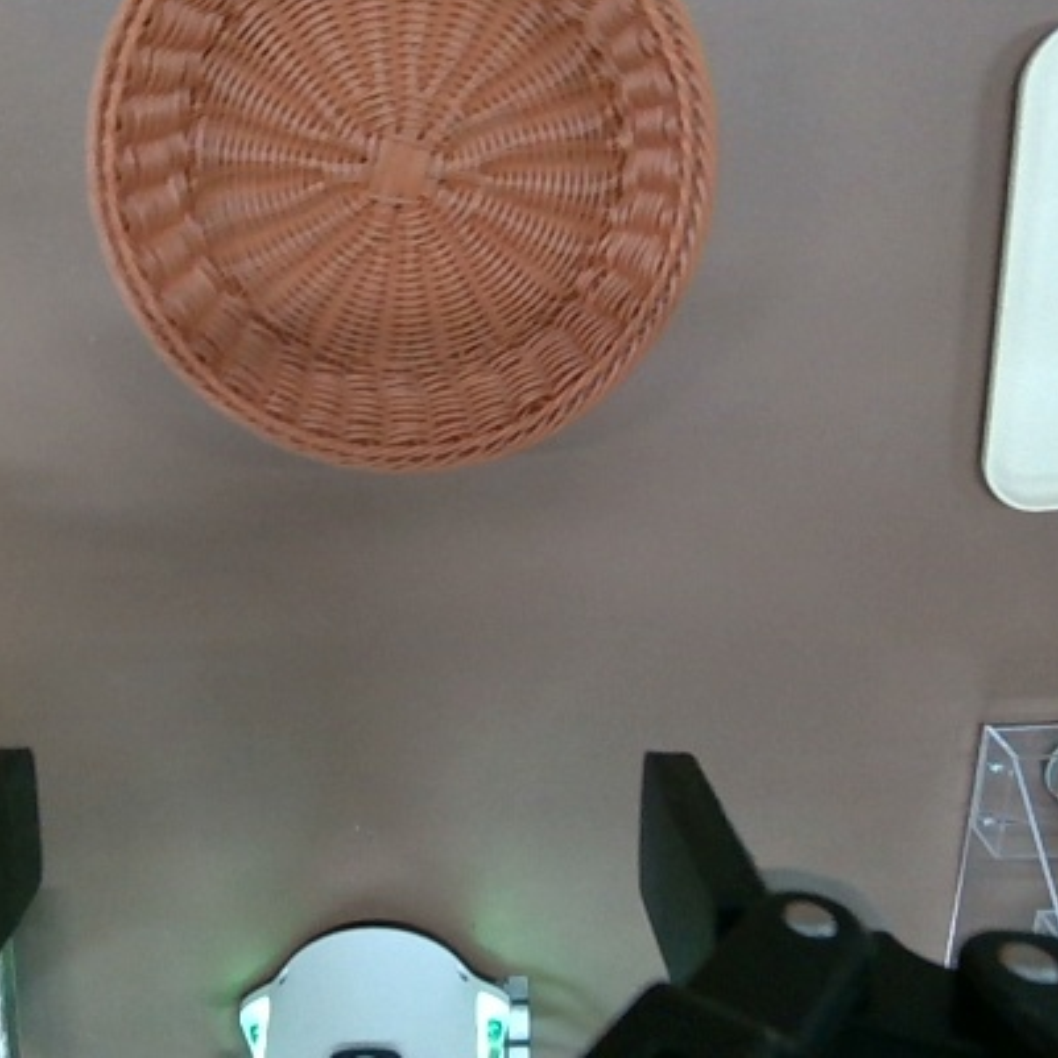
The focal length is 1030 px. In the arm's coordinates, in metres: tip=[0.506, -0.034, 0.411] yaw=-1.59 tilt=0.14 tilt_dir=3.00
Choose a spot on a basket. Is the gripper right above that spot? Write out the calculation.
Basket: at (404, 146)
Going straight down, the gripper lands at: (408, 309)
Gap right in the picture: about -0.001 m
Gap up in the picture: about 0.084 m
Picture right, in the arm's axes = (cos(yaw), sin(yaw)) = (cos(-1.59), sin(-1.59)) = (-0.019, -1.000)
Picture up, in the arm's axes = (-sin(yaw), cos(yaw)) = (1.000, -0.019)
Move = gap right * picture right + gap up * picture up = -0.001 * (-0.019, -1.000) + 0.084 * (1.000, -0.019) = (0.084, -0.001) m
Goal = tip + move = (0.506, -0.034) + (0.084, -0.001) = (0.590, -0.035) m
Distance to move = sqrt(0.084^2 + (-0.001)^2) = 0.084 m
Lined up (within 0.02 m)? 0.084 >= 0.02, so no
